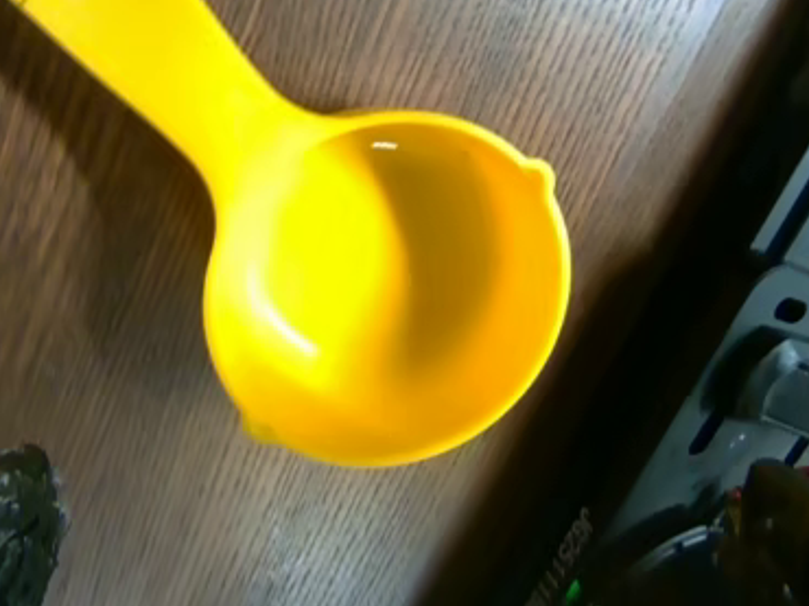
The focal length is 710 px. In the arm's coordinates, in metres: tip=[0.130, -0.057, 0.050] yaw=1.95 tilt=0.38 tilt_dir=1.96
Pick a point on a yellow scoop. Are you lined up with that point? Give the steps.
Yellow scoop: pixel (388, 281)
Where the gripper would land: (298, 291)
Error right in the image ≈ 0.019 m
Error up in the image ≈ -0.001 m
Image right, in the arm's axes = (cos(yaw), sin(yaw)) = (cos(1.95), sin(1.95)) = (-0.370, 0.929)
Image up, in the arm's axes = (-sin(yaw), cos(yaw)) = (-0.929, -0.370)
Move = error right × image right + error up × image up = 0.019 × (-0.370, 0.929) + (-0.001) × (-0.929, -0.370) = (-0.006, 0.018) m
Goal = tip + move = (0.130, -0.057) + (-0.006, 0.018) = (0.124, -0.039) m
Distance to move = √((-0.006)² + 0.018²) = 0.019 m
Lined up (within 0.02 m)? 0.019 < 0.02, so yes
